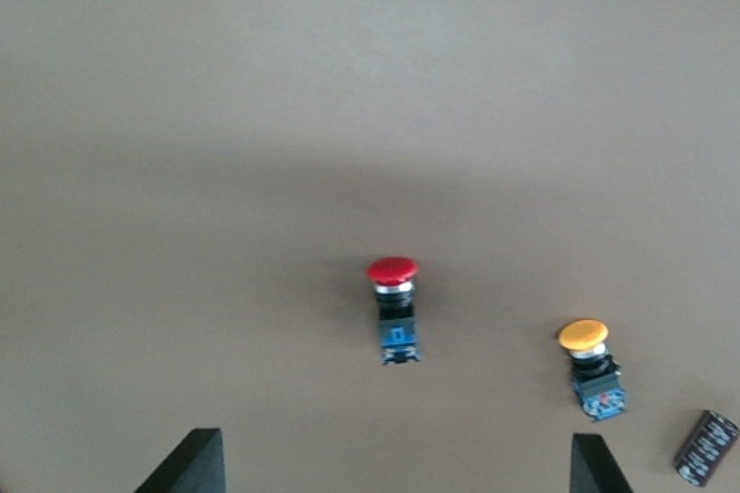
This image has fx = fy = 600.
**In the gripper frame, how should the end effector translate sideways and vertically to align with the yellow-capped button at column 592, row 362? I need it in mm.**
136 millimeters to the right, then 83 millimeters down

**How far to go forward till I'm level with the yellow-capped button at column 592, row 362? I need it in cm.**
31.2 centimeters

